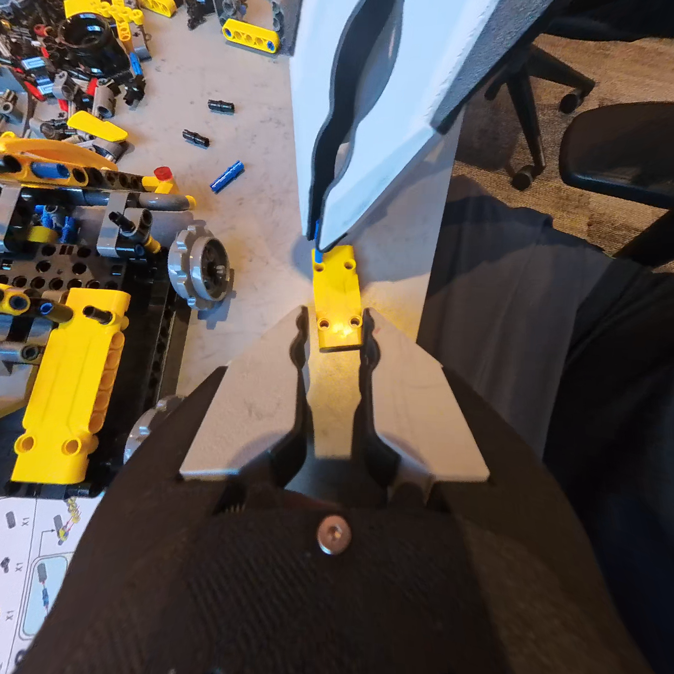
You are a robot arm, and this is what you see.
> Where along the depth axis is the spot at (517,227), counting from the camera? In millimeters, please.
266 mm
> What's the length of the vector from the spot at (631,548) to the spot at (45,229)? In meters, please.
0.328 m
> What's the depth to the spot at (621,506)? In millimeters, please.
153 mm
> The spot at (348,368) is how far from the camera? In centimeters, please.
14.9 cm
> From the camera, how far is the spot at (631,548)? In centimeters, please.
14.5 cm
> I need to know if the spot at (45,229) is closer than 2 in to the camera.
no
